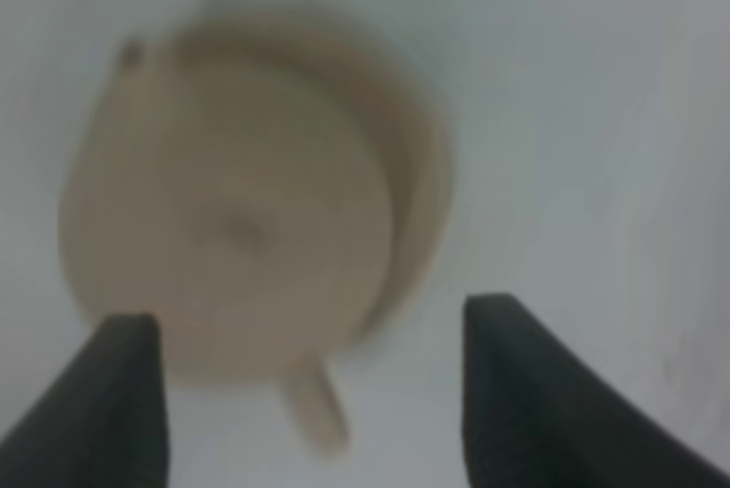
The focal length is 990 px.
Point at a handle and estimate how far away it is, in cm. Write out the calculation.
Pixel: (311, 399)
Edges: (295, 420), (339, 401)
Size in the image = √((339 − 295)² + (420 − 401)²) = 48 px
Physical size ≈ 1.5 cm
Distance = focal length × physical size ÷ size in the image = 990 × 1.5 ÷ 48 = 30.9 cm
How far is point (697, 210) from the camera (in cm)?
29.4
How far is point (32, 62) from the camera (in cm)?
29.8
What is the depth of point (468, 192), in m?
0.30
